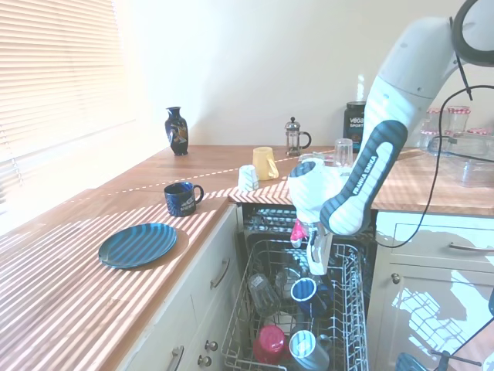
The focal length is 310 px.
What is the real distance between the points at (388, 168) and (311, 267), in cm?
31.3
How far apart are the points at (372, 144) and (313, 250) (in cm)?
29.7
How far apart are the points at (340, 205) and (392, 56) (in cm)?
28.1
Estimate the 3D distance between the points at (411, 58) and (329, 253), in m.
0.559
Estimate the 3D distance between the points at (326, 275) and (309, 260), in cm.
10.3
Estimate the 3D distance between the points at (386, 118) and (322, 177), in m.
0.200
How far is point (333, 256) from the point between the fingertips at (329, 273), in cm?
4.7
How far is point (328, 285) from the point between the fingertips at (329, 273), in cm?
4.8
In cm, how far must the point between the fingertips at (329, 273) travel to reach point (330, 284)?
5.0
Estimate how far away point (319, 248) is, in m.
0.734
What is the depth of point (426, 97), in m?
0.536
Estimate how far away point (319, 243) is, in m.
0.745
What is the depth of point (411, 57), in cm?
50.4
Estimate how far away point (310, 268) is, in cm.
75.2
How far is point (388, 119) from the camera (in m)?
0.546
